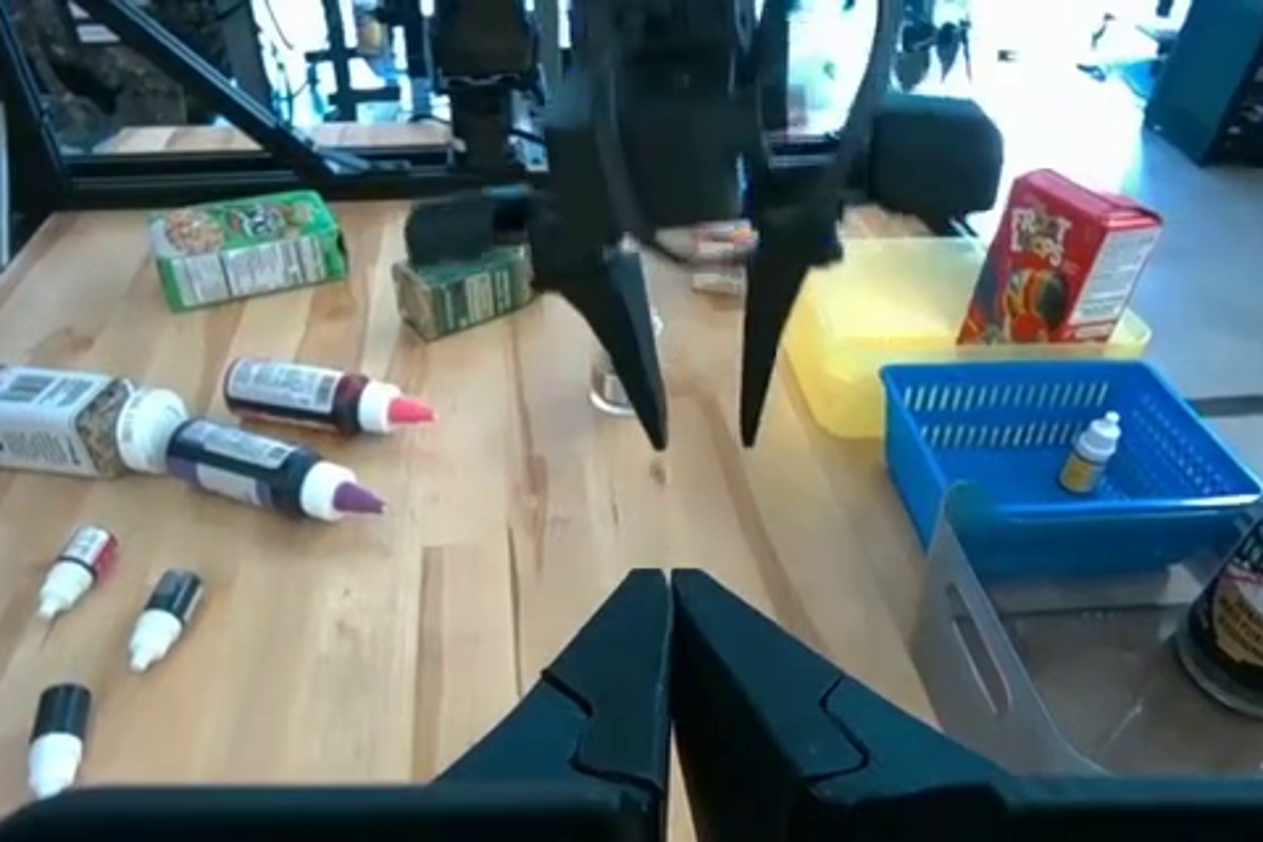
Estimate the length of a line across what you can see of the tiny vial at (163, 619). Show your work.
Actual span ≈ 4.9 cm
Opposite edges: (138, 672), (188, 571)
Apparent span = √((188 - 138)² + (672 - 571)²) = 113 px
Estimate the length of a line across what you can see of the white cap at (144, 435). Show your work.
Actual span ≈ 4.2 cm
Opposite edges: (131, 466), (164, 391)
Apparent span = √((164 - 131)² + (466 - 391)²) = 82 px
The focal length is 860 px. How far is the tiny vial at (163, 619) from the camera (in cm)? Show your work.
Depth = focal length · actual span / apparent span = 860 · 4.9 / 113 = 37.3 cm
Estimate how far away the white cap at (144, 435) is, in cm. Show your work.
Depth = focal length · actual span / apparent span = 860 · 4.2 / 82 = 44.0 cm
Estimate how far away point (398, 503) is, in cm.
45.1
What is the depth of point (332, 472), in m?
0.43
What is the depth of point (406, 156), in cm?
75.2
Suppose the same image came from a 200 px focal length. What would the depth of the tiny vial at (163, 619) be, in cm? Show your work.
Depth = focal length · actual span / apparent span = 200 · 4.9 / 113 = 8.7 cm
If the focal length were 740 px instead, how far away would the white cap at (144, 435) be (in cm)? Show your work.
Depth = focal length · actual span / apparent span = 740 · 4.2 / 82 = 37.9 cm
